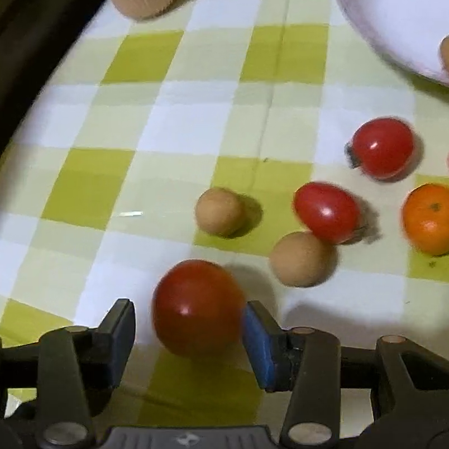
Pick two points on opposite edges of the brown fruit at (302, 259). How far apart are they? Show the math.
Real size: about 2.6 cm
Opposite edges: (287, 286), (316, 237)
Apparent size = sqrt((316 - 287)^2 + (286 - 237)^2) = 57 px
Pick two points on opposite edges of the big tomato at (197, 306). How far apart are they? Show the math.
Real size: about 3.9 cm
Opposite edges: (189, 358), (205, 261)
Apparent size = sqrt((205 - 189)^2 + (358 - 261)^2) = 98 px
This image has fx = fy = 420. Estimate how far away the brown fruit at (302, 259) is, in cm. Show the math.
Depth = focal length * real size / apparent size = 420 * 2.6 / 57 = 19.2 cm
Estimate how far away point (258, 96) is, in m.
0.250
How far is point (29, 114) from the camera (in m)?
0.319
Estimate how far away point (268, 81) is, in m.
0.252
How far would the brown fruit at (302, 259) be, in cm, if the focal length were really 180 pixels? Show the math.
Depth = focal length * real size / apparent size = 180 * 2.6 / 57 = 8.2 cm
